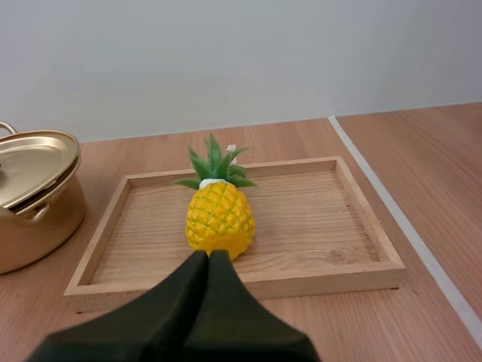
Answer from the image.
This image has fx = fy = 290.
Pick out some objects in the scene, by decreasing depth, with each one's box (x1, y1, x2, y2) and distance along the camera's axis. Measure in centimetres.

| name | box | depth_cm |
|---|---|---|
| gold pot lid | [0, 130, 80, 208] | 29.0 |
| wooden tray | [65, 158, 404, 311] | 27.2 |
| gold metal pot | [0, 122, 86, 274] | 25.2 |
| yellow toy pineapple | [175, 134, 255, 260] | 22.1 |

